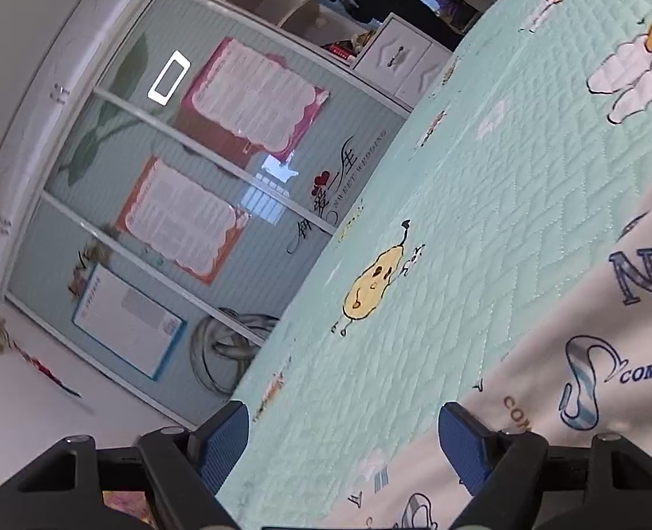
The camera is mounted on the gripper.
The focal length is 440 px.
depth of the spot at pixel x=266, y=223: 2.1m
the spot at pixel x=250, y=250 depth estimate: 2.1m
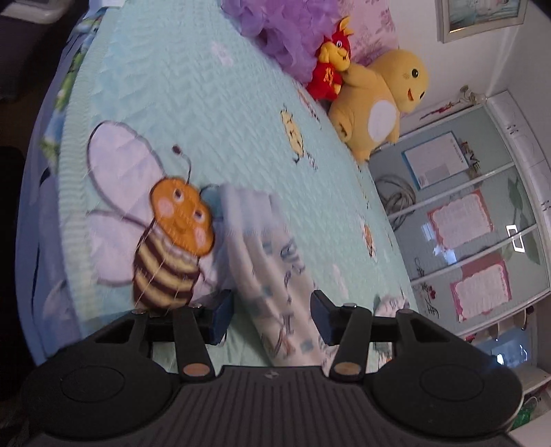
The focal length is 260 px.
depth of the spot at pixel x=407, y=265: 2.1m
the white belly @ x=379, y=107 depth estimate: 0.9m
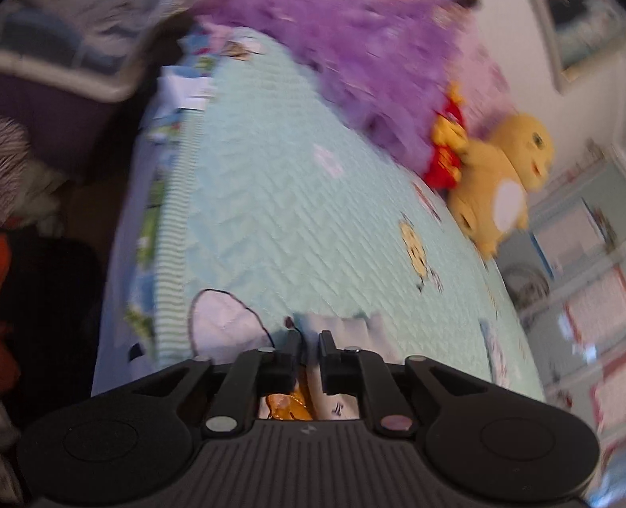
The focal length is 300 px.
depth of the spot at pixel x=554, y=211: 1.8m
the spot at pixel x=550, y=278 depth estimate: 1.8m
